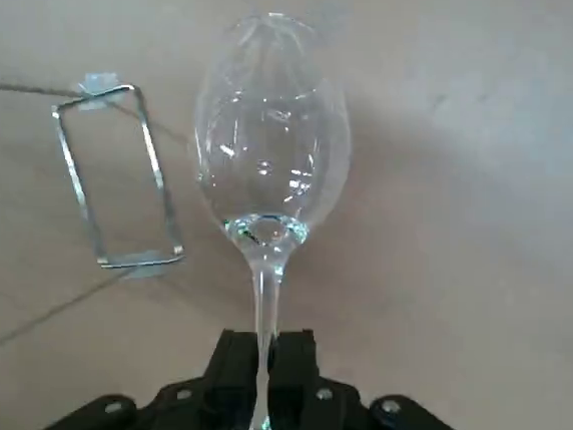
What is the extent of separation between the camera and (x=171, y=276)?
45.7cm

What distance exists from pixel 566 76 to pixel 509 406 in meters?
0.304

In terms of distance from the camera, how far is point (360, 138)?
355 millimetres

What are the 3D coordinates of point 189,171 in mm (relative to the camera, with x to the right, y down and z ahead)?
(-103, -46, 417)

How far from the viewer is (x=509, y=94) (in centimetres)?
31.0

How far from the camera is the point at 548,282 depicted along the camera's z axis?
0.332m

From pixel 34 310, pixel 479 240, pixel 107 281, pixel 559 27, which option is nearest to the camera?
pixel 559 27

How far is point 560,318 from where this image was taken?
1.101 feet

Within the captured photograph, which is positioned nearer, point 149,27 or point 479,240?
point 479,240

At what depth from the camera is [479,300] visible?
13.95 inches

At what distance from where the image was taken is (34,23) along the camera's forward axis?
1.416 feet

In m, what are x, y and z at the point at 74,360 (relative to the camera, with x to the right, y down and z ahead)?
(-0.300, 0.206, 0.542)

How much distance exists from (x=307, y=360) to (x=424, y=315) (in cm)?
28.9

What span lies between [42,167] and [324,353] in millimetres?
403

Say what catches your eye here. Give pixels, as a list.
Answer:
- bowl (270, 134)

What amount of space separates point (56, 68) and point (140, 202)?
174 millimetres

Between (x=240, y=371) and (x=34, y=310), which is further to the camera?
(x=34, y=310)

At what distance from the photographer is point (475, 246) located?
34.5 cm
